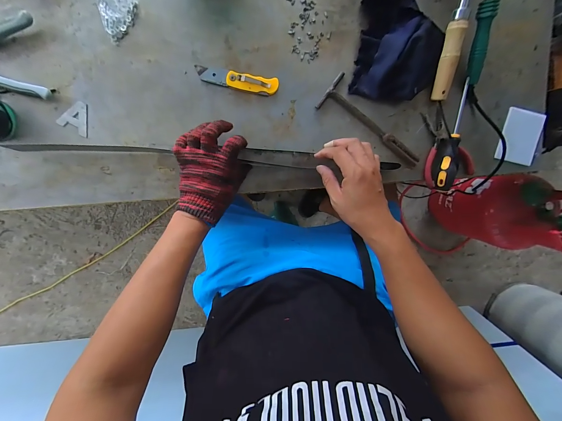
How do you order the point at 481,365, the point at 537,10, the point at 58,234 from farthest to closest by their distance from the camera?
the point at 58,234
the point at 537,10
the point at 481,365

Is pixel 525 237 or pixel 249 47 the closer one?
pixel 249 47

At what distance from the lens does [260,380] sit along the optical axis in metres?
0.289

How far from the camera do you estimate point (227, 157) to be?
0.380 m

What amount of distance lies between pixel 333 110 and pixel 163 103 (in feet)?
1.009

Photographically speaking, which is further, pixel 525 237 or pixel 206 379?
pixel 525 237

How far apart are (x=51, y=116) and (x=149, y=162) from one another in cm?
17.4

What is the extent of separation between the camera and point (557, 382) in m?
1.055

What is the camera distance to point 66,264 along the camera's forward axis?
1205 mm

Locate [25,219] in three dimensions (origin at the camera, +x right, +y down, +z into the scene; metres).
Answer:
(-1.189, 0.042, 1.179)

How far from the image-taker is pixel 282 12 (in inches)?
17.48

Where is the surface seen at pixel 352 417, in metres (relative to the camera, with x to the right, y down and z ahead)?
(0.064, 0.187, 0.229)

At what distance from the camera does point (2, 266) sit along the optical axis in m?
1.177

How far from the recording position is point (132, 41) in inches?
17.10

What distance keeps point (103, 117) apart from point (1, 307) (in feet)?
4.584

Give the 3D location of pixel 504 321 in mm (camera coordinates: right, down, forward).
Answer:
(1204, 602, 1364)

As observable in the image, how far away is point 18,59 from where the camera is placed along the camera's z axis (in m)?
0.420

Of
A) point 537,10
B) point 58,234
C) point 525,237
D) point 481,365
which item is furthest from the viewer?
point 58,234

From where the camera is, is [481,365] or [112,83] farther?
[112,83]

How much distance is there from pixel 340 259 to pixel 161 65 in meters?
0.491

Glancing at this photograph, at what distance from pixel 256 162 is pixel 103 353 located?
13.83 inches

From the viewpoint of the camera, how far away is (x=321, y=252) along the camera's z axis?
0.532 m

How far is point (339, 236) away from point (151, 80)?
475mm
